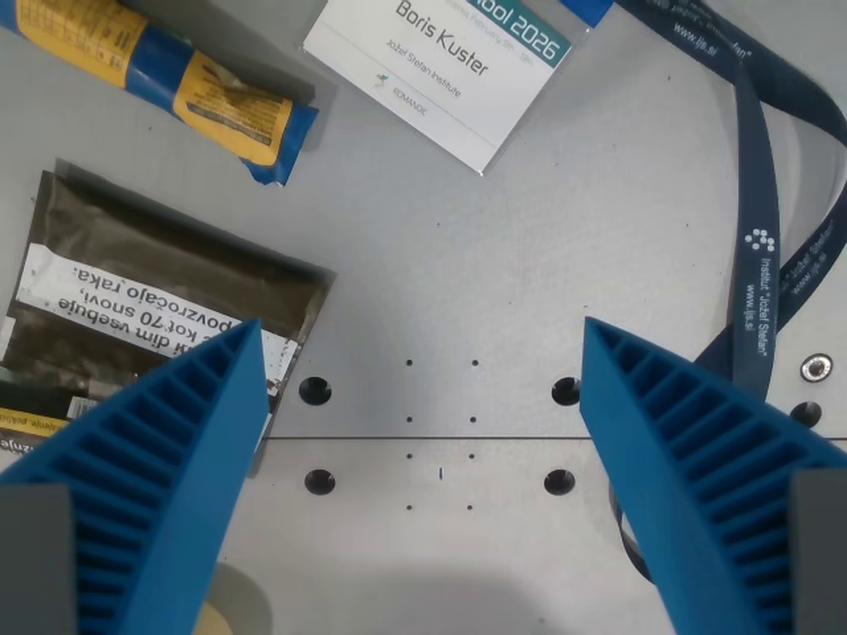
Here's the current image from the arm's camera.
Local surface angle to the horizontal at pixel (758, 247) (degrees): 28
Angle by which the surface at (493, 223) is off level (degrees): 0
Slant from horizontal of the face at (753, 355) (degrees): 4
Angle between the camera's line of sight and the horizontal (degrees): 66
